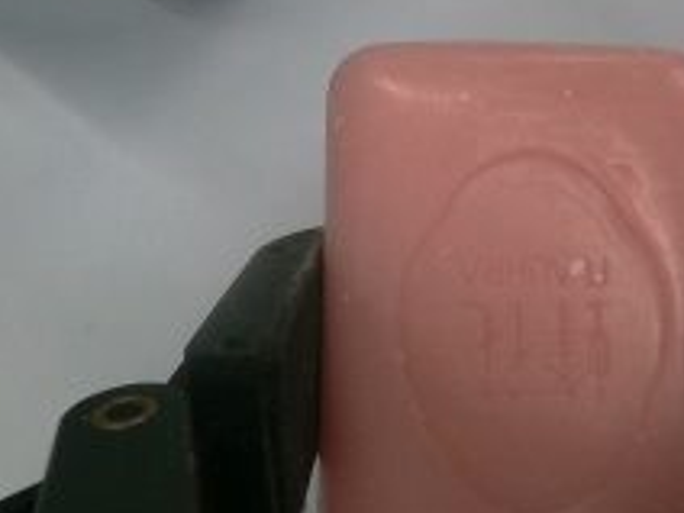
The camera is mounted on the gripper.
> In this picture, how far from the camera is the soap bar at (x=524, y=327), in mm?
The soap bar at (x=524, y=327) sits about 78 millimetres away.
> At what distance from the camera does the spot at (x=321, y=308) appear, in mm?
Roughly 88 millimetres.
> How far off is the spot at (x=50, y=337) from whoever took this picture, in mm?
I'd estimate 169 millimetres.
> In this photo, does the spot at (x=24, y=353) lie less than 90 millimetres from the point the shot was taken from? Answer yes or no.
No.
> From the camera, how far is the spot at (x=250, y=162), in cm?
About 17.0 centimetres from the camera.
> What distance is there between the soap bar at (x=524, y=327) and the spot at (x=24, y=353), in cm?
Close to 12.8 centimetres.
